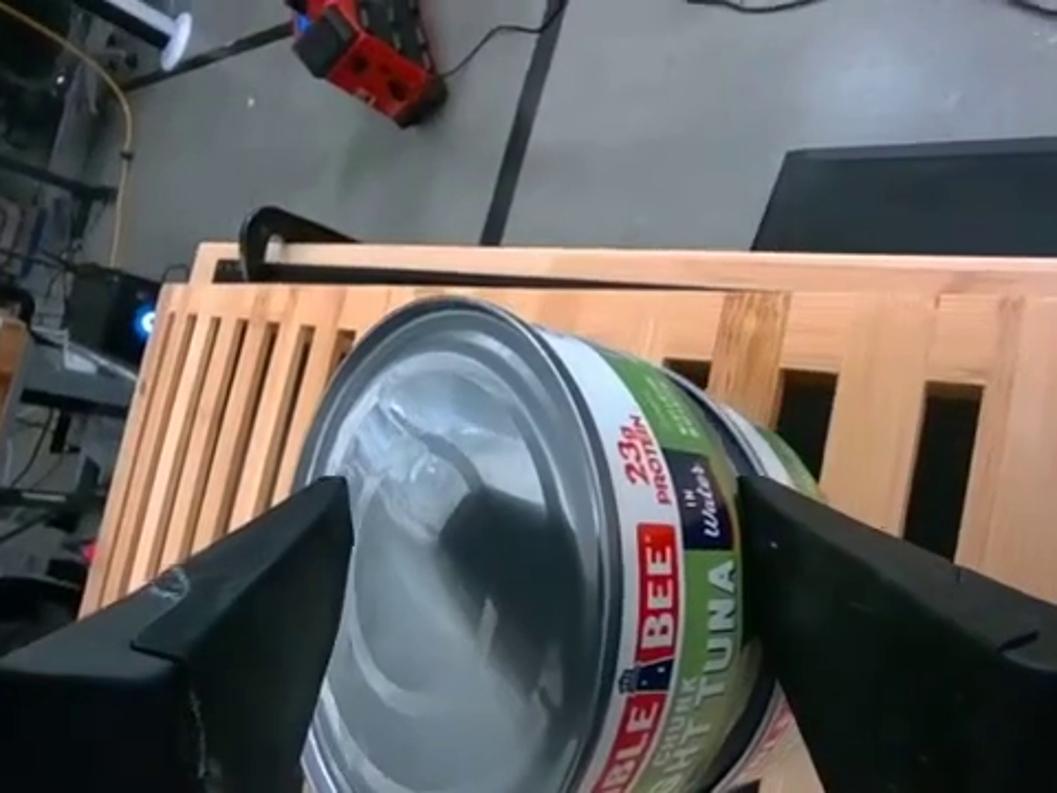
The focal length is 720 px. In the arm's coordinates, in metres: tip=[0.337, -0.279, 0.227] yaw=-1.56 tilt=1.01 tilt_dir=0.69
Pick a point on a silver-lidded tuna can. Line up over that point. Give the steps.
Silver-lidded tuna can: at (538, 576)
Spot straight below the gripper: (557, 518)
Offset right in the image: about 0.009 m, ignoring height (the point only appears left of the landing spot because of the viewpoint)
Offset up in the image: about -0.010 m
Image right, in the arm's axes = (cos(yaw), sin(yaw)) = (cos(-1.56), sin(-1.56)) = (0.011, -1.000)
Image up, in the arm's axes = (-sin(yaw), cos(yaw)) = (1.000, 0.011)
Move = offset right * image right + offset up * image up = 0.009 * (0.011, -1.000) + (-0.010) * (1.000, 0.011) = (-0.010, -0.009) m
Goal = tip + move = (0.337, -0.279) + (-0.010, -0.009) = (0.327, -0.288) m
Length of the move = sqrt((-0.010)^2 + (-0.009)^2) = 0.013 m
Lined up to begin with (within 0.02 m)? 0.013 < 0.02, so yes
